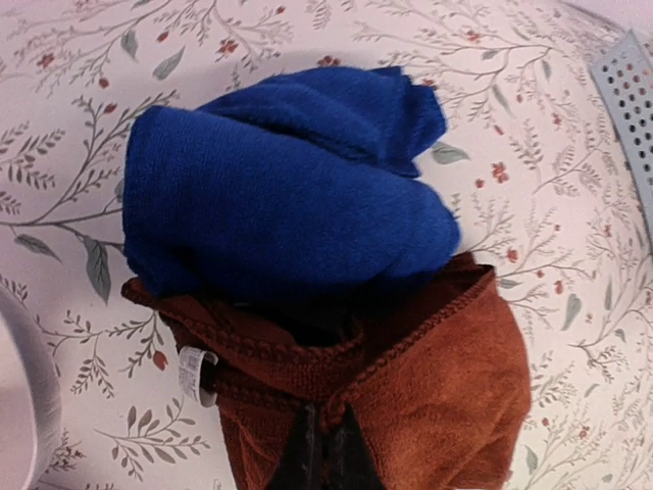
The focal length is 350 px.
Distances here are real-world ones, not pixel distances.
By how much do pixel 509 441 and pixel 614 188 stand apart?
0.892 ft

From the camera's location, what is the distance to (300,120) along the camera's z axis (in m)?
0.13

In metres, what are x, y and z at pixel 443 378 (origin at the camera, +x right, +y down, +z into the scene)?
(0.047, 0.054, 0.124)

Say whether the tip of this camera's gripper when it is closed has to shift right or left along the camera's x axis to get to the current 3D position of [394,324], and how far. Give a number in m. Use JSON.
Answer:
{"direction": "right", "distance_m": 0.028}

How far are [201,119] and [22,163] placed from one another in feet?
0.52

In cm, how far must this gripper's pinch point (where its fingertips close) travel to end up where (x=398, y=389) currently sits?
3.1

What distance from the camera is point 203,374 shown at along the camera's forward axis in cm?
11.5

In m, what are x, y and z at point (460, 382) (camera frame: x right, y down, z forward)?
(0.057, 0.059, 0.128)

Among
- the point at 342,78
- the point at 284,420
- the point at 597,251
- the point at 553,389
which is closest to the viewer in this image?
the point at 284,420

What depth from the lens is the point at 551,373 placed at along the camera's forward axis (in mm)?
210

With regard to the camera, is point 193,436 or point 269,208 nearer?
point 269,208

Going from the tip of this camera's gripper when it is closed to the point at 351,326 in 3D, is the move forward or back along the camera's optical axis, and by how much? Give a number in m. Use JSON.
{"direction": "forward", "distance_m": 0.034}

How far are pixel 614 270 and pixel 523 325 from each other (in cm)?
13.6

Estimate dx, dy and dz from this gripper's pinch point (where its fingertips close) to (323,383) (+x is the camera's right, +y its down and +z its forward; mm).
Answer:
(0, -7, 10)

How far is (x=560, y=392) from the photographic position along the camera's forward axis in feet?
0.69

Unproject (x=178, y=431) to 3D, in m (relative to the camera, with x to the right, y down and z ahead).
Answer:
(-0.079, 0.104, 0.159)

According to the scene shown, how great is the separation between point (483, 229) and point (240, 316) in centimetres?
16.8

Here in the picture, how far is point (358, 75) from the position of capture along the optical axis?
0.16 m

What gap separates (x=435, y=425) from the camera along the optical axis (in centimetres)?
11.8

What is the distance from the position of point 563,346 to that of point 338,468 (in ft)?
0.79

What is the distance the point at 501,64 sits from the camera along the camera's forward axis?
0.25 metres

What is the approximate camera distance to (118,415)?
0.504 ft

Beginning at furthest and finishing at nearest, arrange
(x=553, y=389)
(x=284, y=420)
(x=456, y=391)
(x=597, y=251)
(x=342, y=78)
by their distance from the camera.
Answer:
(x=597, y=251) > (x=553, y=389) > (x=342, y=78) > (x=456, y=391) > (x=284, y=420)

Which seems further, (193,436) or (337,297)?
(193,436)

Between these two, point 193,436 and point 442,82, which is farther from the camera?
point 442,82

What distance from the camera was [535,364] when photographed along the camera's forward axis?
208mm

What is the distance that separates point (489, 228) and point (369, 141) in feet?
0.41
